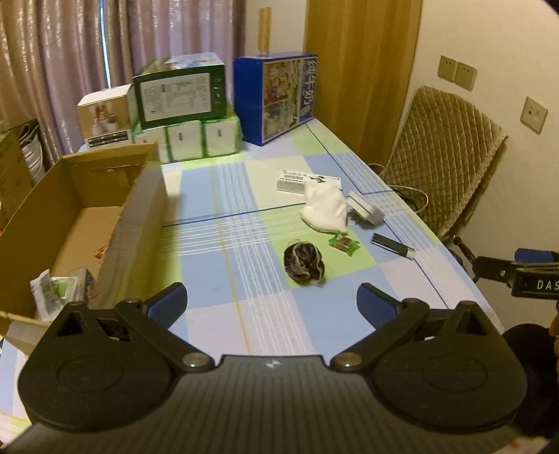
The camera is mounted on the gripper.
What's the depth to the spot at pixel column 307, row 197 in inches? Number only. 18.5
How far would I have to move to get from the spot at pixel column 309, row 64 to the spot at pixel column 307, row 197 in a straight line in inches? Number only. 18.3
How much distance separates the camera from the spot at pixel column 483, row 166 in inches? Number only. 24.2
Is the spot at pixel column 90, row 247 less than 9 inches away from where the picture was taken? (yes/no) no
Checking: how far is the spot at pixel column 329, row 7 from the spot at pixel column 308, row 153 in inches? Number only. 20.7
